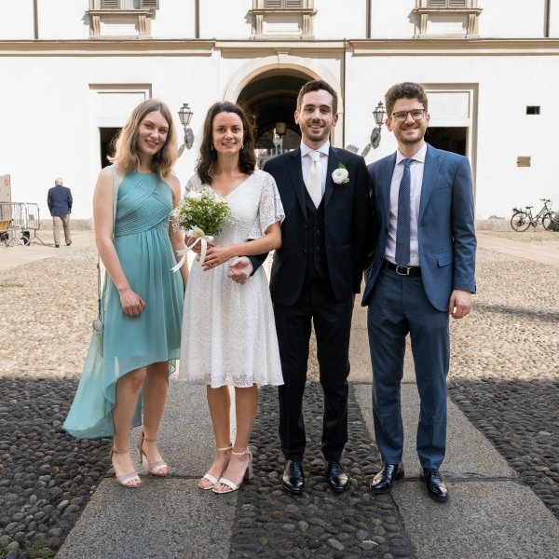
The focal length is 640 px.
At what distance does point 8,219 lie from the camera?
16578mm

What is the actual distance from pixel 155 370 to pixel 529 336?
4.38m

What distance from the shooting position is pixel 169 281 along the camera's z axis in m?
3.10

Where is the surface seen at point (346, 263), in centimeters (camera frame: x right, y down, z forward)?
(31, -8, 295)

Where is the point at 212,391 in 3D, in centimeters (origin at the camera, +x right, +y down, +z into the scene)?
(-31, 53, 299)

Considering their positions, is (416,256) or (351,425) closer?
(416,256)

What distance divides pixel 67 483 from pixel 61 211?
1336cm

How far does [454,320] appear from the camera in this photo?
7102 millimetres

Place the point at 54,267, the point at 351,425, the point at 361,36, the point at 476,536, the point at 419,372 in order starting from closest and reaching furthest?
the point at 476,536 < the point at 419,372 < the point at 351,425 < the point at 54,267 < the point at 361,36

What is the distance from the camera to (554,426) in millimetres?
3832

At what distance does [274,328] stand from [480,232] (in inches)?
704

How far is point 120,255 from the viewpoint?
300 cm

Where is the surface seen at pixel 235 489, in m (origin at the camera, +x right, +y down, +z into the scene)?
(-0.20, 0.97, 2.96)

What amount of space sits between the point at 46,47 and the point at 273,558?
19901mm

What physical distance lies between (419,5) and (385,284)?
18.2 meters

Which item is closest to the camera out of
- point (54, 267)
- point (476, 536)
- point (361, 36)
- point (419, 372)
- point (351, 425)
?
point (476, 536)

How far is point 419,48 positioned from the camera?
19.1 metres

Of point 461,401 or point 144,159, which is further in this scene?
point 461,401

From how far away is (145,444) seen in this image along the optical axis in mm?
3205

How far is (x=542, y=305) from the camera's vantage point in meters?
7.99

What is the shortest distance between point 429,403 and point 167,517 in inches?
50.4

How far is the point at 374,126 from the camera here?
1938cm

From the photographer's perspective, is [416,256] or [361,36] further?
[361,36]
